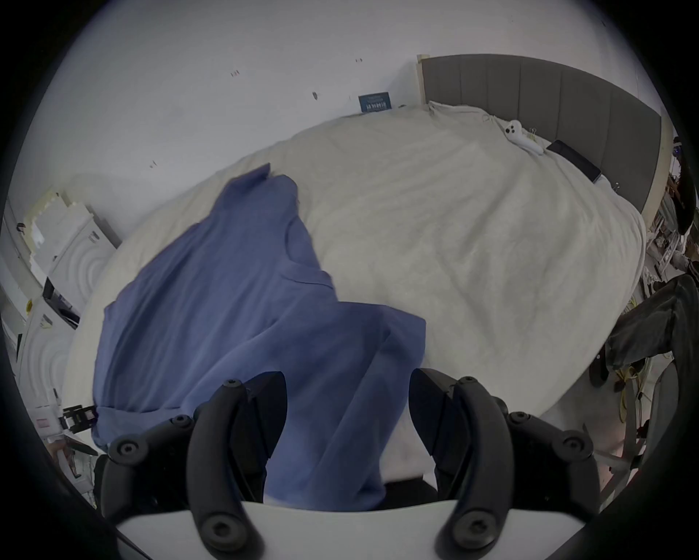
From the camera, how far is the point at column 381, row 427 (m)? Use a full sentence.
The point at column 381, row 427 appears at a camera distance of 0.135 metres.
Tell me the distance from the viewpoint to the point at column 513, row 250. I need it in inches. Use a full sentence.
The point at column 513, row 250 has a depth from the camera of 7.1 inches.
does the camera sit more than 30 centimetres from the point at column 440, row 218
No
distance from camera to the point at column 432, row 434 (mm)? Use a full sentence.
Relative to the camera, the point at column 432, row 434 sits at a depth of 80 millimetres.
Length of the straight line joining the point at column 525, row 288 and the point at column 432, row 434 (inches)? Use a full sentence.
The segment joining the point at column 525, row 288 and the point at column 432, row 434 has a length of 6.4 inches.
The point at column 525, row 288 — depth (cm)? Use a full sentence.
The point at column 525, row 288 has a depth from the camera of 15.2 centimetres.
